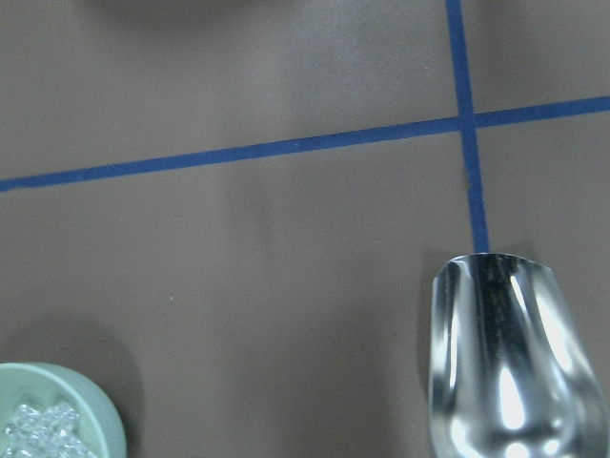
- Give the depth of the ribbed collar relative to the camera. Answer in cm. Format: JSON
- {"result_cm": null}
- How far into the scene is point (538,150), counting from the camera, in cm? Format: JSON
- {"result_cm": 29}
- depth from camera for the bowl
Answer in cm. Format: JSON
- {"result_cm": 30}
